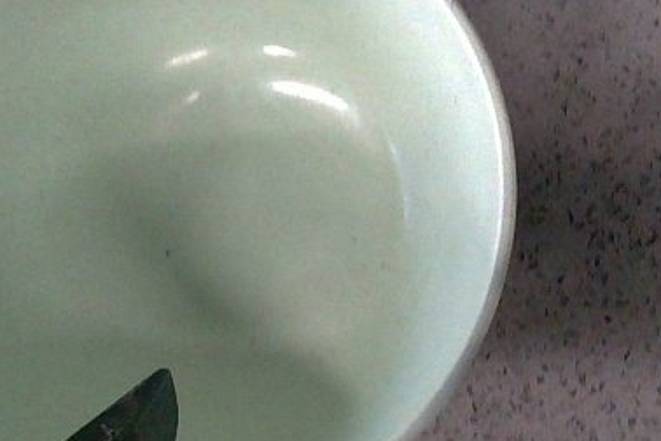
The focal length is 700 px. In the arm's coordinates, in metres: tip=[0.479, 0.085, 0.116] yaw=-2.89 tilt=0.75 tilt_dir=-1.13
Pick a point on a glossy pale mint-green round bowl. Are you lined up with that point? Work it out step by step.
Glossy pale mint-green round bowl: at (198, 144)
Going straight down, the gripper lands at: (455, 387)
Offset right in the picture ≈ -0.073 m
Offset up in the picture ≈ 0.062 m
Picture right, in the arm's axes = (cos(yaw), sin(yaw)) = (cos(-2.89), sin(-2.89)) = (-0.969, -0.249)
Picture up, in the arm's axes = (-sin(yaw), cos(yaw)) = (0.249, -0.969)
Move = offset right × picture right + offset up × picture up = -0.073 × (-0.969, -0.249) + 0.062 × (0.249, -0.969) = (0.086, -0.042) m
New position = tip + move = (0.479, 0.085) + (0.086, -0.042) = (0.565, 0.043) m
Distance to move = √(0.086² + (-0.042)²) = 0.096 m
Lined up (within 0.02 m)? 0.096 ≥ 0.02, so no
